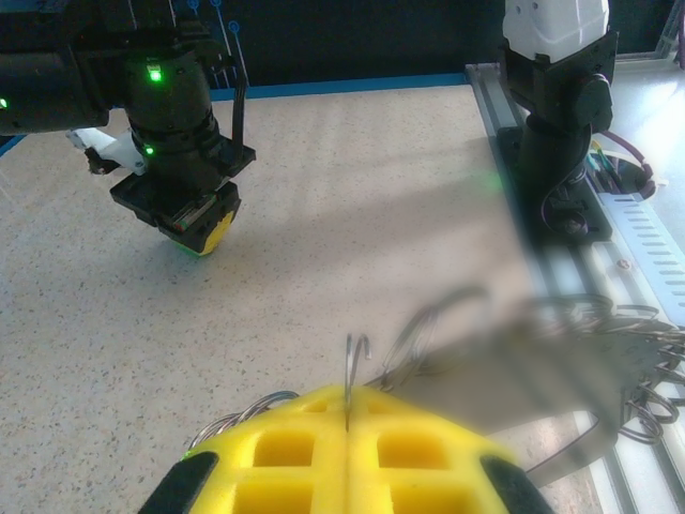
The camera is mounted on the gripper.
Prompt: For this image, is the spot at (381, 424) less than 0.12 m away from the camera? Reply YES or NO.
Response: YES

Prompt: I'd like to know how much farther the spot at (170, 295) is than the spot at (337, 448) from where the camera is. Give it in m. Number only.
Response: 0.315

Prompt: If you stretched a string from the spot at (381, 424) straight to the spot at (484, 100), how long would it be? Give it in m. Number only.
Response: 0.594

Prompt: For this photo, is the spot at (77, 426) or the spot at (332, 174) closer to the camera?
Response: spot at (77, 426)

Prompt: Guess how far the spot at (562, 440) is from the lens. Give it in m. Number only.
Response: 0.258

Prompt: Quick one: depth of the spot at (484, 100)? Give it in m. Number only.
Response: 0.578

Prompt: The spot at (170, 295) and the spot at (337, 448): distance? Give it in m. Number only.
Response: 0.352

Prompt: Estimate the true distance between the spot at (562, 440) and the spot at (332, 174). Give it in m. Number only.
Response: 0.349

